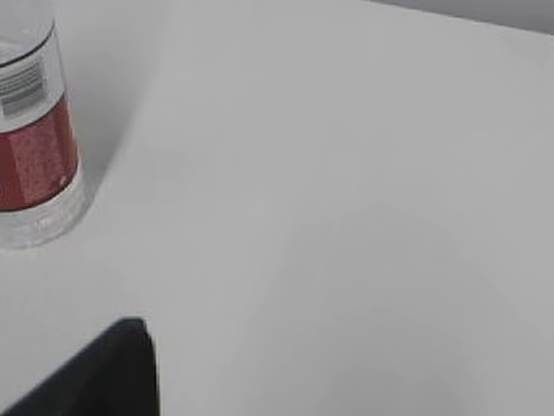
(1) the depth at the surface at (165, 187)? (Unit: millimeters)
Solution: 468 mm from the camera.
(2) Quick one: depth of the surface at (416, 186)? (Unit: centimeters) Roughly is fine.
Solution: Close to 48 cm.
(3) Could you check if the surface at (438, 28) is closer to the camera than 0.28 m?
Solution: No.
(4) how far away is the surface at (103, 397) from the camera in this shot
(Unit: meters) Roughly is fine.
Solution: Maybe 0.10 m.
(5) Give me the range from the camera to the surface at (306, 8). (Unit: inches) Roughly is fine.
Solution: Approximately 23 in.
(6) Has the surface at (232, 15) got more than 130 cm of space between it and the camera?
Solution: No.
